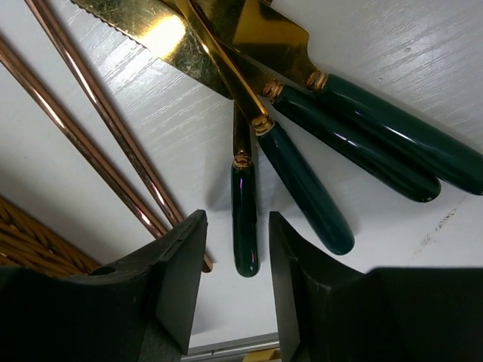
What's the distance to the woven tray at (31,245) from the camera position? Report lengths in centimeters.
From the viewpoint of this photo, the woven tray at (31,245) is 17 centimeters away.
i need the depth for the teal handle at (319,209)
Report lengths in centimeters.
From the lens, the teal handle at (319,209) is about 13 centimeters away.
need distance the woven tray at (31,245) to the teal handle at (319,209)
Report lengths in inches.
Measured in 3D, the distance from the woven tray at (31,245) to the teal handle at (319,209) is 6 inches.
